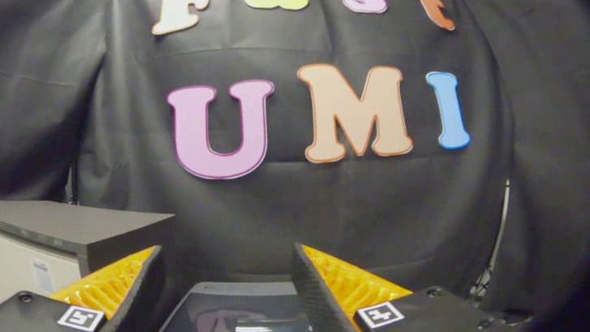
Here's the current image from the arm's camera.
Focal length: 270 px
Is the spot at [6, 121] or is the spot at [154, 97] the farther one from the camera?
spot at [154, 97]

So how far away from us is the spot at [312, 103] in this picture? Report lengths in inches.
27.4

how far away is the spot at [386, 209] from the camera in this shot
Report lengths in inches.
28.3

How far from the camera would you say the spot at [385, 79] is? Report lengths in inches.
28.5

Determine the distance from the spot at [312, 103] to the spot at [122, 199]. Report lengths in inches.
24.6

